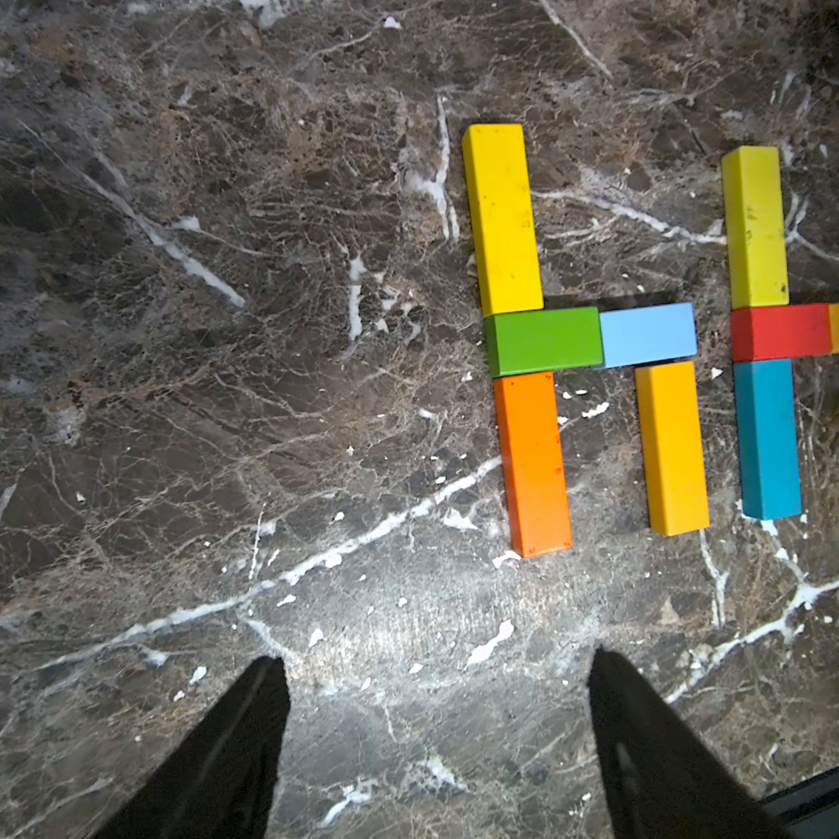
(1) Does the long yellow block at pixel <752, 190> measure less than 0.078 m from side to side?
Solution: Yes
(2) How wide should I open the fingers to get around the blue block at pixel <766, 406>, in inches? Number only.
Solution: 1.4
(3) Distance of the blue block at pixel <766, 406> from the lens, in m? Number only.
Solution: 0.283
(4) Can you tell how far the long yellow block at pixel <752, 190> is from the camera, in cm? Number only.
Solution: 28.0
